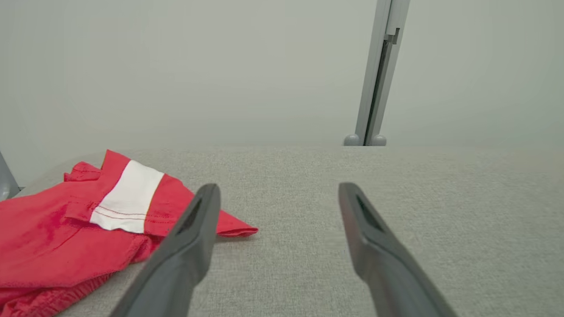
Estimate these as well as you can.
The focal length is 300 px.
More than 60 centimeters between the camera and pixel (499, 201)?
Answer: no
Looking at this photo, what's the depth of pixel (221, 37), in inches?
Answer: Maybe 26.4 inches.
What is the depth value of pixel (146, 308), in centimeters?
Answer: That's 6.1 centimeters.
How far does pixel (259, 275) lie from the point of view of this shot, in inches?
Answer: That's 9.4 inches.
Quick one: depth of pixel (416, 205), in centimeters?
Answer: Roughly 31.9 centimeters.
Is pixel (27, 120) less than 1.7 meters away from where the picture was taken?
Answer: yes
